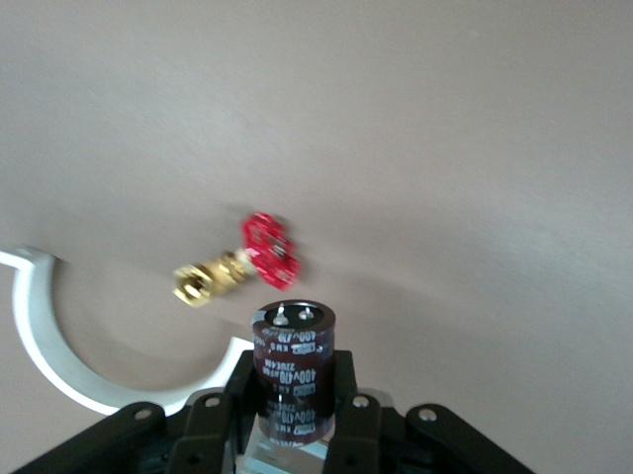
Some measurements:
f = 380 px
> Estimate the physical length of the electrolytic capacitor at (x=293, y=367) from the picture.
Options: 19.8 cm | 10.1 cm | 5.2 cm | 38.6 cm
5.2 cm
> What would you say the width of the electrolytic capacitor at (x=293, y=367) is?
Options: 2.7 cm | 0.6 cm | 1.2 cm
2.7 cm
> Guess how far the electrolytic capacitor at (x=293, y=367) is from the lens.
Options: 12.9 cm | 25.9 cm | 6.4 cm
12.9 cm
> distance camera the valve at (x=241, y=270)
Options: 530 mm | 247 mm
247 mm
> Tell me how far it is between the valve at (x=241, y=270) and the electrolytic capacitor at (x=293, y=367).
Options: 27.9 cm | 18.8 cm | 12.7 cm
12.7 cm
